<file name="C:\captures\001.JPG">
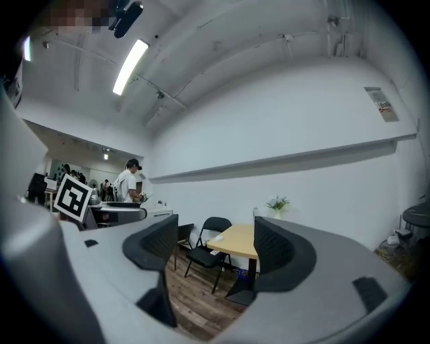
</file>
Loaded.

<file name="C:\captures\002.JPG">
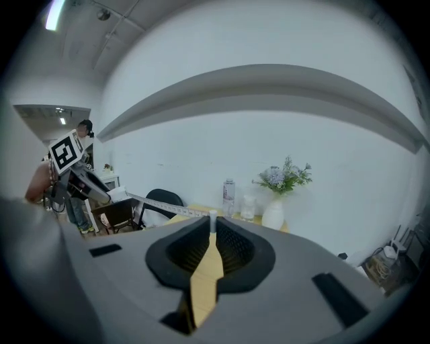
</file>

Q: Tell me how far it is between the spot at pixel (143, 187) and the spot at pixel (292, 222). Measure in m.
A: 1.26 m
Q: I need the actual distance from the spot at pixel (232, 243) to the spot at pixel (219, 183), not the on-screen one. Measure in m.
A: 0.51 m
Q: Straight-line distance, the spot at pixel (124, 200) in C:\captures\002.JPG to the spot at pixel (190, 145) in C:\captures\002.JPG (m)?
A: 0.78 m
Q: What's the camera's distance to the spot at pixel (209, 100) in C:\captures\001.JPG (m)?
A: 1.74 m
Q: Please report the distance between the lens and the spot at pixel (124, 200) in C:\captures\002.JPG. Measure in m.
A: 0.71 m
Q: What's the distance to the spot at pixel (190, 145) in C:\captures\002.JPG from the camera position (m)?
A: 0.64 m
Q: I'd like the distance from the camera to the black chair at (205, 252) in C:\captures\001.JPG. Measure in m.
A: 0.95 m
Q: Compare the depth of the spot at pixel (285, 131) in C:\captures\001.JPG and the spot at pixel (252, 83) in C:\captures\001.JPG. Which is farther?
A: The spot at pixel (252, 83) in C:\captures\001.JPG
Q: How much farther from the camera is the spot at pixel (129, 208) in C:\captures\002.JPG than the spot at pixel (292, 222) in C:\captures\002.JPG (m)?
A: 0.32 m
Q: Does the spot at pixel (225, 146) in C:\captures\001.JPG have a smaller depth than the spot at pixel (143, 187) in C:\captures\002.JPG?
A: No
